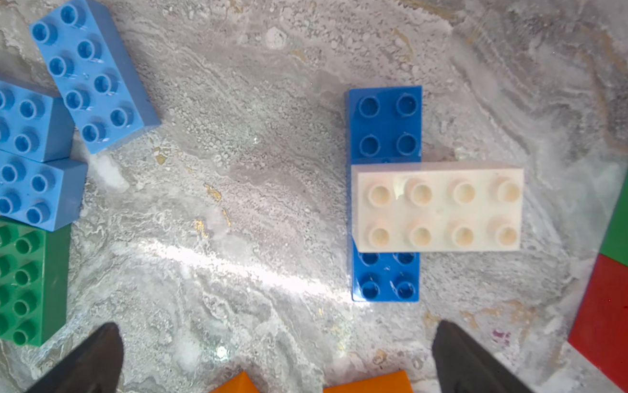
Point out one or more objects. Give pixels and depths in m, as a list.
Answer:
- white brick (436, 208): 0.137 m
- dark blue brick (385, 115): 0.147 m

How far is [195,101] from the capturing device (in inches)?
6.31

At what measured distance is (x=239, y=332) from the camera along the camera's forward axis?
19.2cm

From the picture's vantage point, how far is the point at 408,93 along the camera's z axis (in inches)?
5.68

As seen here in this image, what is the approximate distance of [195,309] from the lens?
0.188 m

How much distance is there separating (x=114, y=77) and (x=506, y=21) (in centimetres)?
18.8

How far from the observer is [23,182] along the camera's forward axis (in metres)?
0.147

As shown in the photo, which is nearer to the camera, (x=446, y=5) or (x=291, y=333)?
(x=446, y=5)

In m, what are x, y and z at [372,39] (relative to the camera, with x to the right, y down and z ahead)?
(0.028, -0.073, 0.157)

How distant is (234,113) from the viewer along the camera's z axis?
163 mm

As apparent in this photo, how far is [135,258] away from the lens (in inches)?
7.07

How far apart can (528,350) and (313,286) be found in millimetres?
119

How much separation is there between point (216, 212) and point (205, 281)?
0.127 ft

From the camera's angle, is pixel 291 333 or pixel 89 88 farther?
pixel 291 333

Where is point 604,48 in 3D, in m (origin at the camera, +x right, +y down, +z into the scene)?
(0.136, -0.066, 0.164)

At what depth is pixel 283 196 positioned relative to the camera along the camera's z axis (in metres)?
0.174

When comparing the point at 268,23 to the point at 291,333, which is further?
the point at 291,333

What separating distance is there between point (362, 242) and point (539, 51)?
0.122m
